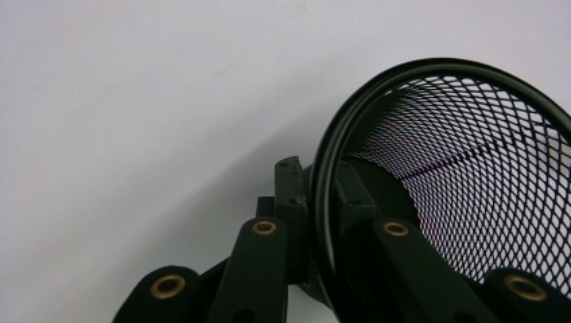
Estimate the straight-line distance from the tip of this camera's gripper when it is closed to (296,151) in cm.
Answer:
7.5

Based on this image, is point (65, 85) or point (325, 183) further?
point (65, 85)

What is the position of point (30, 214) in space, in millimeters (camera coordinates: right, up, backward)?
(-148, -31, -168)

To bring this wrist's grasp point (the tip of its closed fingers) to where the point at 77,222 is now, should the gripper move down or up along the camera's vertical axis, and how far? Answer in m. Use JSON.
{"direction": "down", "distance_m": 0.028}

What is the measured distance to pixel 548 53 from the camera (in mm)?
219

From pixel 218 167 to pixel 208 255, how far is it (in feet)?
0.171

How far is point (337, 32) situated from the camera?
0.216 metres

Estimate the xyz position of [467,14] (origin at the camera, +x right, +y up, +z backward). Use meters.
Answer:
(0.142, 0.115, -0.226)

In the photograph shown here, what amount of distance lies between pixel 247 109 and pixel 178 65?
59mm

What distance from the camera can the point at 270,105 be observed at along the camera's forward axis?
0.196 meters

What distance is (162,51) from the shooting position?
0.204 metres

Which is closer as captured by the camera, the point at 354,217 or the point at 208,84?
the point at 354,217

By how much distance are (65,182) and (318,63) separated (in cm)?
17.9

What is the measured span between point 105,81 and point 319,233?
0.190 metres

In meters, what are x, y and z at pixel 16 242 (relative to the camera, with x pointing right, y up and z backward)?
(-0.152, -0.046, -0.164)

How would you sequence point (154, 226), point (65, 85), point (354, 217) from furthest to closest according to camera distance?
point (65, 85)
point (154, 226)
point (354, 217)

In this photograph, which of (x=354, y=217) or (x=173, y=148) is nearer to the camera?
(x=354, y=217)

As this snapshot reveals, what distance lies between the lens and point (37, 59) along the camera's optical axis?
7.77 inches

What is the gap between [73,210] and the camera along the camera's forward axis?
170 millimetres

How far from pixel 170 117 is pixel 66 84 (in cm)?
7.5

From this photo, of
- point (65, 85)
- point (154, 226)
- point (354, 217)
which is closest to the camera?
point (354, 217)

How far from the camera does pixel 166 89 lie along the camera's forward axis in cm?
19.6

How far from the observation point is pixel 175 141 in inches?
7.30

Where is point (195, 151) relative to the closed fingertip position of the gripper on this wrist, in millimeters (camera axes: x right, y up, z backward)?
(-66, 14, -71)

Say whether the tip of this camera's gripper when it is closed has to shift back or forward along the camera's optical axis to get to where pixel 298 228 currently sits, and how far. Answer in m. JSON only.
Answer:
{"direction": "back", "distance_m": 0.032}

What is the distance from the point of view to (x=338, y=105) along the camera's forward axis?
0.651 feet

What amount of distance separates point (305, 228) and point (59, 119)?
0.618 ft
